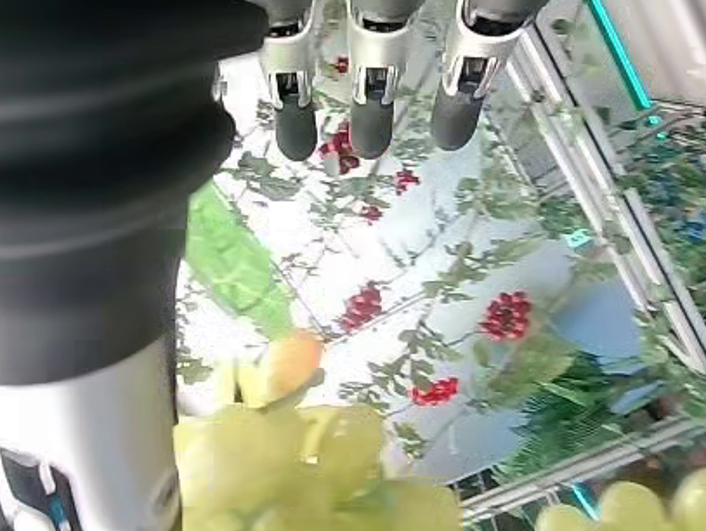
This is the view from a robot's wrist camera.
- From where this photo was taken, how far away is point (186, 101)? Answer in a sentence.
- In this image, the depth of point (186, 101) is roughly 6.0 centimeters.
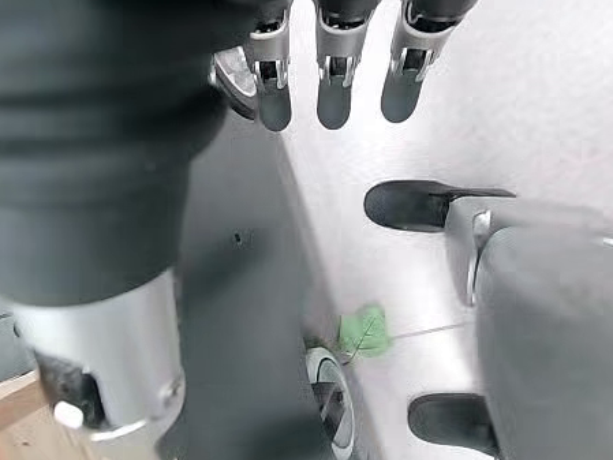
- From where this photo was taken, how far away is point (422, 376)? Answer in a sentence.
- In this image, the depth of point (422, 376) is roughly 62.4 centimeters.
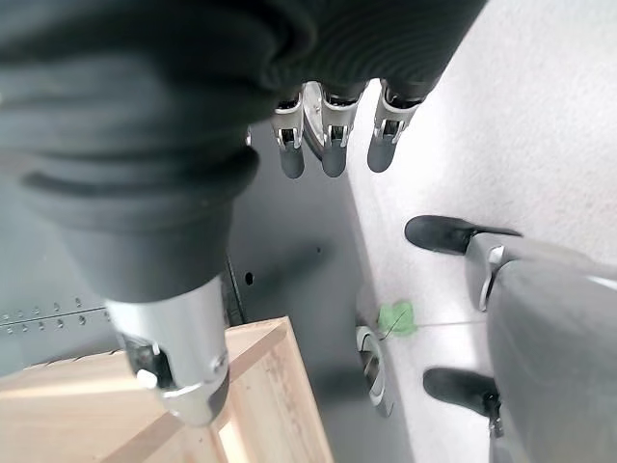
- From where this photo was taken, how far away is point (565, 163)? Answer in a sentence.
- In this image, the depth of point (565, 163) is roughly 47.8 centimeters.
